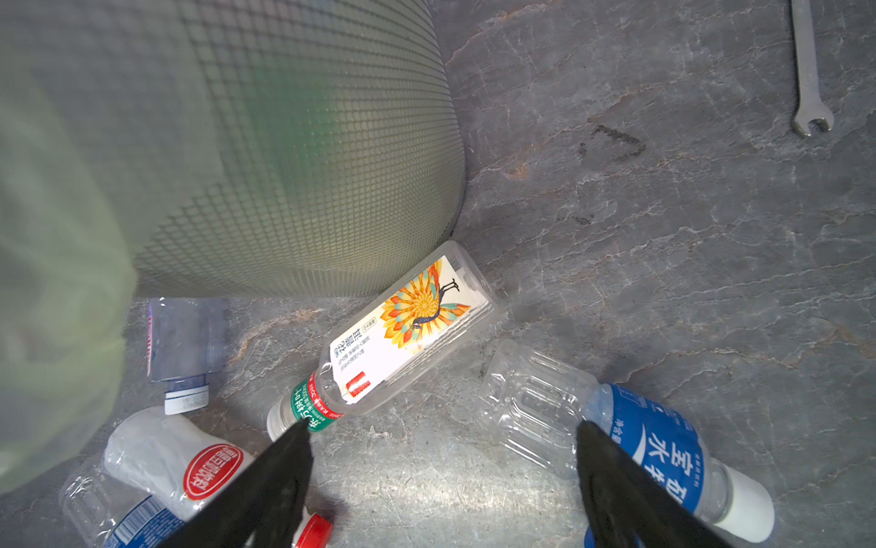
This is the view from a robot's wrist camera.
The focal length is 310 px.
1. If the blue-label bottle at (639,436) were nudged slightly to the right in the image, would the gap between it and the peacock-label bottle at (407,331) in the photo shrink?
no
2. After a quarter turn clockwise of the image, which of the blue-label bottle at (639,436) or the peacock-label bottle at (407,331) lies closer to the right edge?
the peacock-label bottle
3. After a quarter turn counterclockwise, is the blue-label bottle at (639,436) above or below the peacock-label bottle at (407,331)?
above
